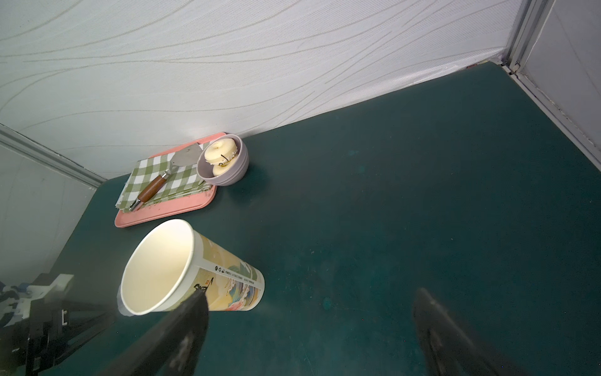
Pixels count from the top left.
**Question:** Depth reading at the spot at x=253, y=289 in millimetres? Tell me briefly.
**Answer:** The camera is 315 mm from the spot at x=253, y=289.

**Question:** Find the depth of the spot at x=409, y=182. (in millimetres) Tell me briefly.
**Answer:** The camera is 364 mm from the spot at x=409, y=182.

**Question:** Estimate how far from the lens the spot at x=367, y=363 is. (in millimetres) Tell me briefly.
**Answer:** About 260 mm.

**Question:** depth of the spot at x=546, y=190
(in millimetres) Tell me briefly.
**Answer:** Looks like 293 mm.

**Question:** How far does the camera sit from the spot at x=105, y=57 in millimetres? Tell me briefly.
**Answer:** Its depth is about 440 mm.

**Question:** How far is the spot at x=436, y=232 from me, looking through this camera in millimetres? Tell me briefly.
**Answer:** Estimated at 311 mm.

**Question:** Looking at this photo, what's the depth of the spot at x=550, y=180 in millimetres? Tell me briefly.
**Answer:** 297 mm from the camera.

